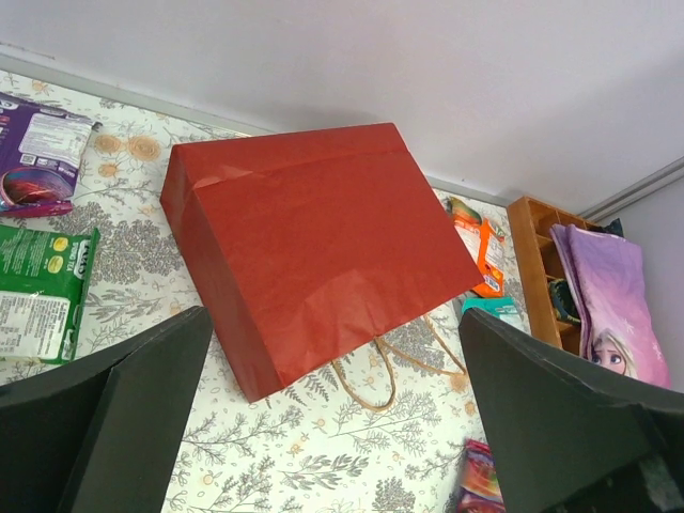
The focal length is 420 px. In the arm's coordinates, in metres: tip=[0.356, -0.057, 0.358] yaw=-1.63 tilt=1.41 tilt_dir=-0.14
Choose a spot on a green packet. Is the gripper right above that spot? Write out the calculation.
Green packet: pixel (46, 266)
Where the gripper would land: (183, 429)
Error right in the picture ≈ -0.156 m
Error up in the picture ≈ 0.135 m
Picture right, in the arm's axes = (cos(yaw), sin(yaw)) = (cos(-1.63), sin(-1.63)) = (-0.059, -0.998)
Picture up, in the arm's axes = (-sin(yaw), cos(yaw)) = (0.998, -0.059)
Move = error right × picture right + error up × picture up = -0.156 × (-0.059, -0.998) + 0.135 × (0.998, -0.059) = (0.144, 0.148) m
Goal = tip + move = (0.356, -0.057) + (0.144, 0.148) = (0.500, 0.091) m
Distance to move = √(0.144² + 0.148²) = 0.206 m
Lined up (within 0.02 m)? 0.206 ≥ 0.02, so no
